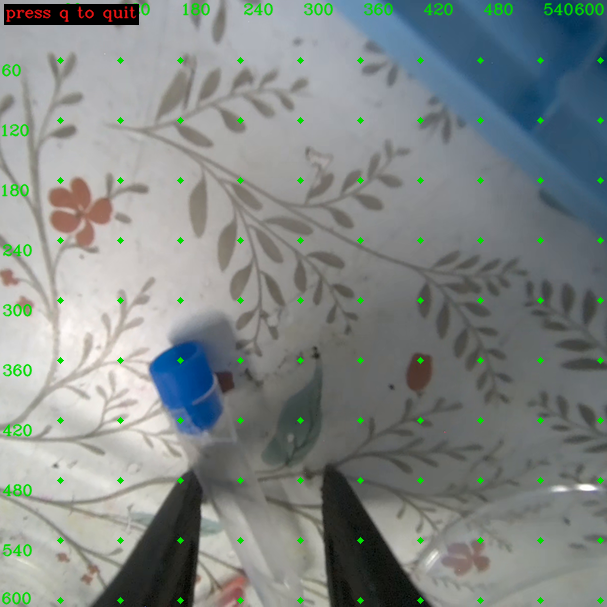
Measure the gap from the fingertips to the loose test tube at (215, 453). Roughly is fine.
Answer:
20 mm.
